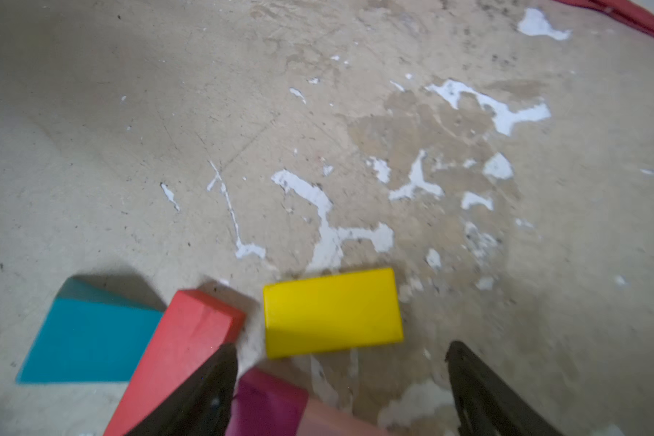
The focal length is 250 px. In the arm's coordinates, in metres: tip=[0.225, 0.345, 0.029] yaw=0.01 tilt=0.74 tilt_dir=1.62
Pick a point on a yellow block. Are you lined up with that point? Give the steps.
Yellow block: at (337, 312)
Spot straight below the gripper: (338, 351)
Offset right in the picture ≈ 0.000 m
Offset up in the picture ≈ 0.014 m
Picture right, in the arm's axes = (cos(yaw), sin(yaw)) = (cos(0.01), sin(0.01)) = (1.000, 0.010)
Picture up, in the arm's axes = (-sin(yaw), cos(yaw)) = (-0.010, 1.000)
Move = offset right · picture right + offset up · picture up = 0.000 · (1.000, 0.010) + 0.014 · (-0.010, 1.000) = (0.000, 0.014) m
Goal = tip + move = (0.225, 0.345) + (0.000, 0.014) = (0.225, 0.359) m
Distance to move = √(0.000² + 0.014²) = 0.014 m
Lined up (within 0.02 m)? 0.014 < 0.02, so yes
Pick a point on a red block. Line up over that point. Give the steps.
Red block: at (199, 323)
Spot straight below the gripper: (338, 351)
Offset right in the picture ≈ -0.059 m
Offset up in the picture ≈ 0.011 m
Picture right, in the arm's axes = (cos(yaw), sin(yaw)) = (cos(0.01), sin(0.01)) = (1.000, 0.010)
Picture up, in the arm's axes = (-sin(yaw), cos(yaw)) = (-0.010, 1.000)
Move = offset right · picture right + offset up · picture up = -0.059 · (1.000, 0.010) + 0.011 · (-0.010, 1.000) = (-0.059, 0.010) m
Goal = tip + move = (0.225, 0.345) + (-0.059, 0.010) = (0.166, 0.355) m
Distance to move = √((-0.059)² + 0.010²) = 0.060 m
Lined up already (within 0.02 m)? 0.060 ≥ 0.02, so no
